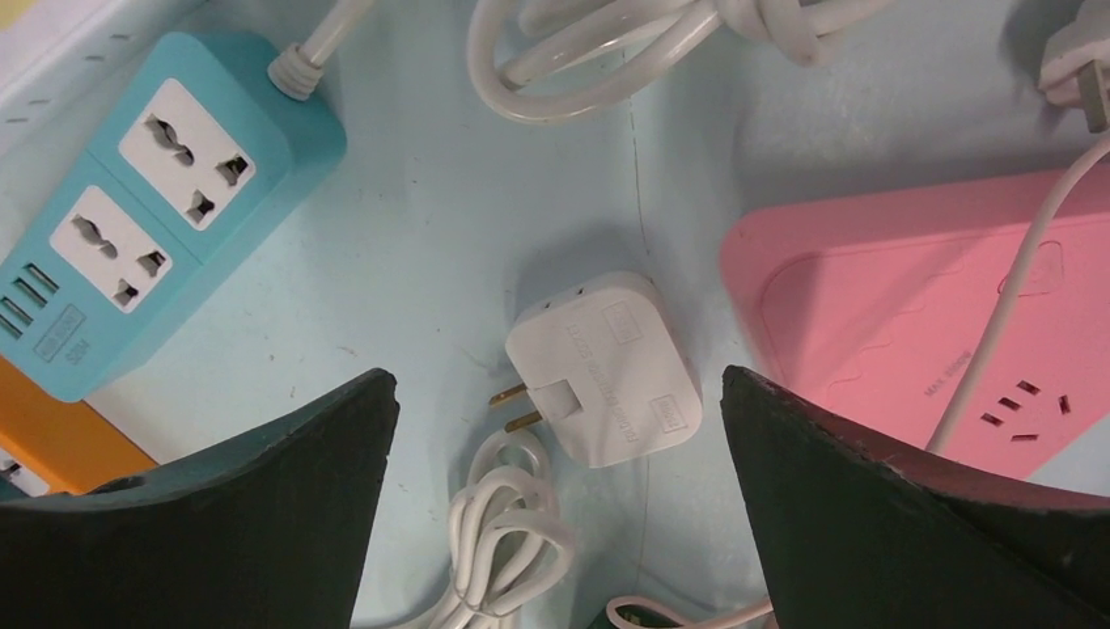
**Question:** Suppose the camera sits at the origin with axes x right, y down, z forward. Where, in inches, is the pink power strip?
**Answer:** (2.9, -0.4, 5.4)

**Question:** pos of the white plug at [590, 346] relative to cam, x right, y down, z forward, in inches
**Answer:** (0.4, 0.4, 7.5)

